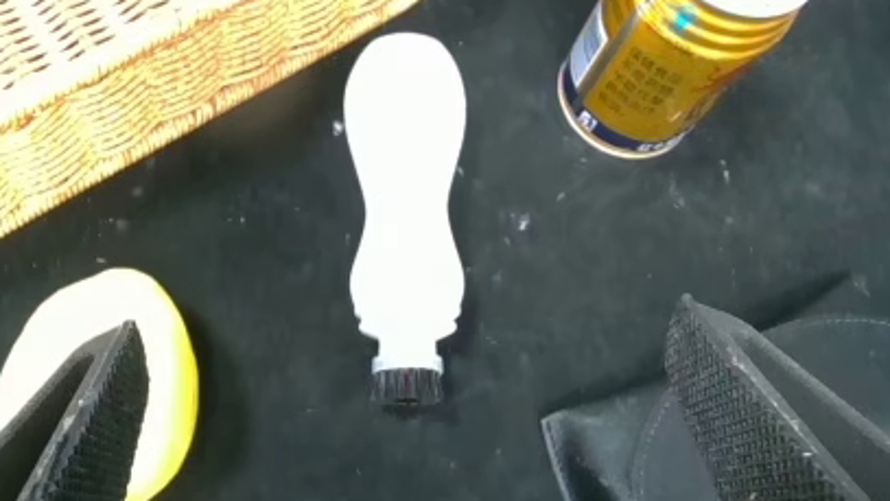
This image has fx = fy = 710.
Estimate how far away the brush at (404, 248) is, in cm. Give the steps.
Real size ≈ 15.2 cm
Opposite edges: (404, 33), (404, 403)
Size in the image = 403 − 33 = 370 px
Depth = focal length × real size ÷ size in the image = 710 × 15.2 ÷ 370 = 29.2 cm
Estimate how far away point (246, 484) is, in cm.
27.3
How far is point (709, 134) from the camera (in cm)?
32.7
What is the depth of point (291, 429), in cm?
27.9
